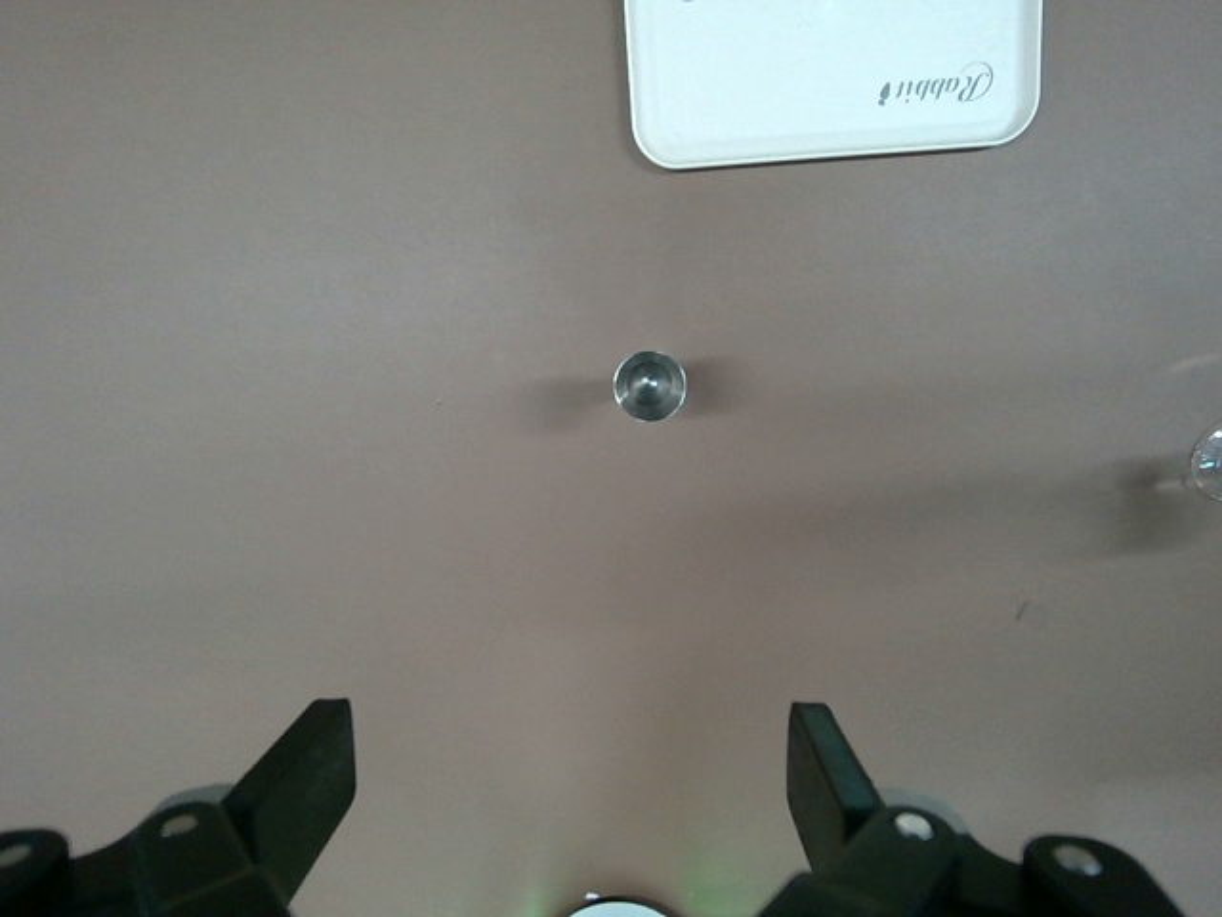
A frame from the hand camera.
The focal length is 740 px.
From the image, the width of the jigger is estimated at 4.8 centimeters.
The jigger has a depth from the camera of 49.4 centimeters.
